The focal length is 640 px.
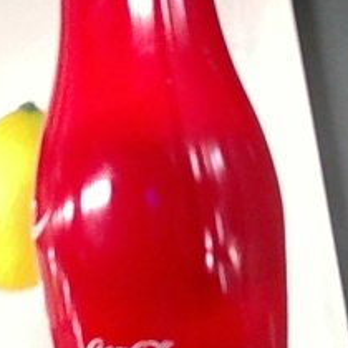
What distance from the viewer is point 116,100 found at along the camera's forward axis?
0.359 feet

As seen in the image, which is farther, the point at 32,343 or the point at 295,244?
the point at 32,343

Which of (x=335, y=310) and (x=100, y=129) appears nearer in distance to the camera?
(x=100, y=129)

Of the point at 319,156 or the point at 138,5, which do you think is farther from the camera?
the point at 319,156

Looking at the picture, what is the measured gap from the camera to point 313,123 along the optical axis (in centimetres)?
26.9

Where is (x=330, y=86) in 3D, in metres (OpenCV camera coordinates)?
(0.066, -0.037, 0.265)

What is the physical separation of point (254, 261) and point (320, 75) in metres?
0.167

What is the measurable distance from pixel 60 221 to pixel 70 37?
0.032m

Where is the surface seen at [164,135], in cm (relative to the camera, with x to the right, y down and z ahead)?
(-0.1, -0.7, 10.9)

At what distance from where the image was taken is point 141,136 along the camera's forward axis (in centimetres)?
10.9

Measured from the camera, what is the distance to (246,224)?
0.375ft

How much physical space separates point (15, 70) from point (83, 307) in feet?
0.708

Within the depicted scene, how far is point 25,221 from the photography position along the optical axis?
267 millimetres

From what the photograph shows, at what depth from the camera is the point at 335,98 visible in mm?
265

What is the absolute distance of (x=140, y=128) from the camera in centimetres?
10.9

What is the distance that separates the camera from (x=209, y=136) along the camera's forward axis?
0.363 ft

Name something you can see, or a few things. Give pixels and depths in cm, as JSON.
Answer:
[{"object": "bottle", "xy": [160, 198], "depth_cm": 10.9}]

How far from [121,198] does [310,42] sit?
7.06 inches
